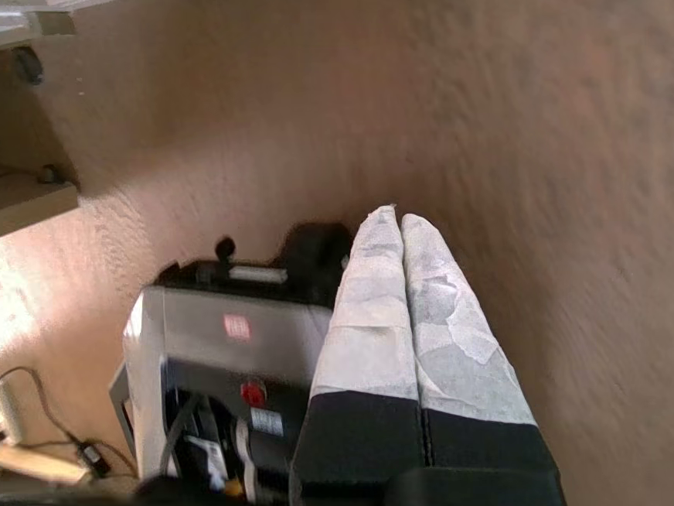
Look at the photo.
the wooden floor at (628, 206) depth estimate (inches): 22
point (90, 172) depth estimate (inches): 35
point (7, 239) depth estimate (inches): 42
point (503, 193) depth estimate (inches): 24
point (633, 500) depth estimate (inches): 28
